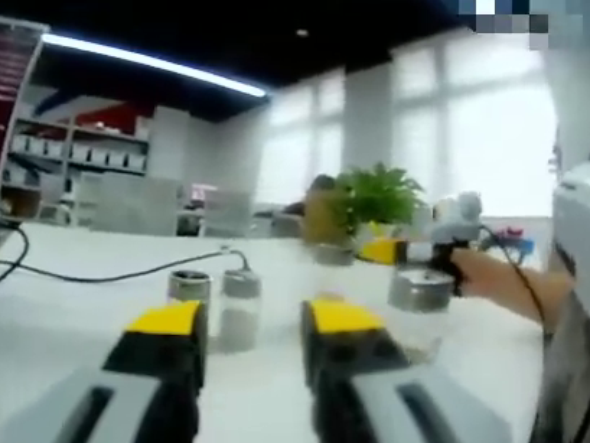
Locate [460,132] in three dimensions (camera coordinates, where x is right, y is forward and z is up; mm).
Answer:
(1553, 2374, 737)

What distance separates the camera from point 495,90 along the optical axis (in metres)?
2.050

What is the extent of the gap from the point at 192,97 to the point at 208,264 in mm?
5115

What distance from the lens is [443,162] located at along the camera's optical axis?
252.8cm

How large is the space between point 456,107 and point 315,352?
115.91 inches

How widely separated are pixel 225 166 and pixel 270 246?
4.648 m

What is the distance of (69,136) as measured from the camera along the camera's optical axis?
3.732 metres

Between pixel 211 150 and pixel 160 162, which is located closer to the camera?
pixel 160 162

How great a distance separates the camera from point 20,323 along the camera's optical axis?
0.720 feet

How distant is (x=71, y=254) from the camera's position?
0.552m

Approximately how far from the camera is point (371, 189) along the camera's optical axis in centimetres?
115.6

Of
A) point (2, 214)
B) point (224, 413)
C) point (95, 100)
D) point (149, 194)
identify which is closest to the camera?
point (224, 413)

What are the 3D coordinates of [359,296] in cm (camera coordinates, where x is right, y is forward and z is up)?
(13.6, 60.3, -15.8)

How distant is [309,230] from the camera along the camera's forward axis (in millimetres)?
1342

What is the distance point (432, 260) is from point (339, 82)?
3603 mm

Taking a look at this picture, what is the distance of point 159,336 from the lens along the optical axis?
3.19 inches

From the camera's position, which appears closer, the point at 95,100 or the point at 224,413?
the point at 224,413

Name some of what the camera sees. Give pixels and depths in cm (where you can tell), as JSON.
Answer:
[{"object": "potted plant", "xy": [371, 196], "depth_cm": 114.2}, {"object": "black cable", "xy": [111, 279]}, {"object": "bottle", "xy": [421, 290], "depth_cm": 21.9}]
